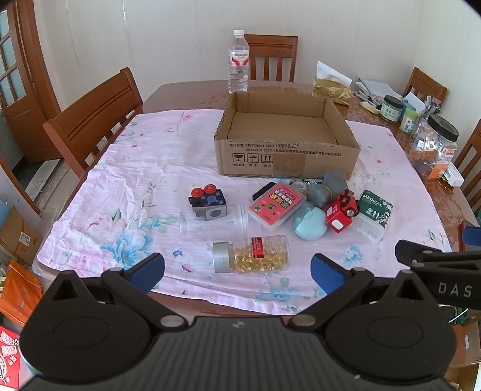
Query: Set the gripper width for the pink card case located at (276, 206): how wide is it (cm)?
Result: 5.6 cm
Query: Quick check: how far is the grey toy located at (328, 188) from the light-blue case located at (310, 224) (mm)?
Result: 69 mm
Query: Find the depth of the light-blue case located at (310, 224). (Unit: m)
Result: 0.307 m
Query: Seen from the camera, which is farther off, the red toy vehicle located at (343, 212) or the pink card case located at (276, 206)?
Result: the pink card case
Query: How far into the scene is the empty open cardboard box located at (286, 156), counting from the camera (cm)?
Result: 36.3 cm
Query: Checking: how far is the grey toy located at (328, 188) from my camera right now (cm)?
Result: 33.0 cm
